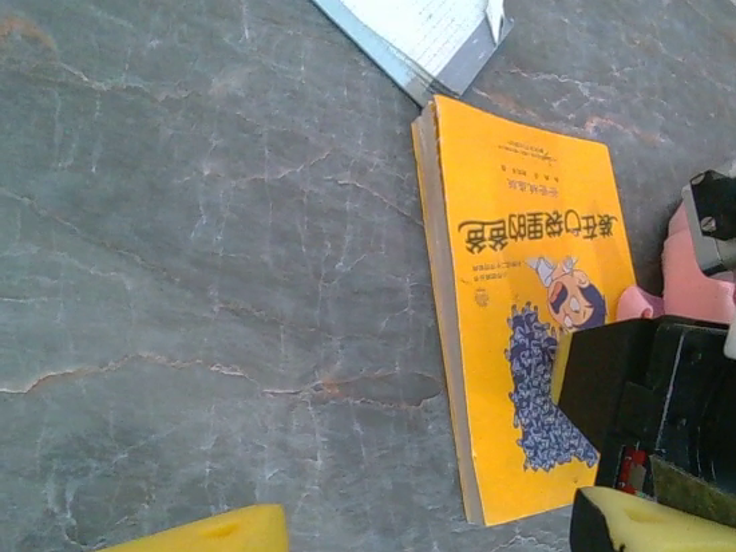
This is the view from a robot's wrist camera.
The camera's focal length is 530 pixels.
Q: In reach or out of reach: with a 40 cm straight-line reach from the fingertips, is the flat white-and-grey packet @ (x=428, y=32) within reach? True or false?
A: True.
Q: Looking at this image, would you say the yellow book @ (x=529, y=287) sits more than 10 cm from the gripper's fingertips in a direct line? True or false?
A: True.
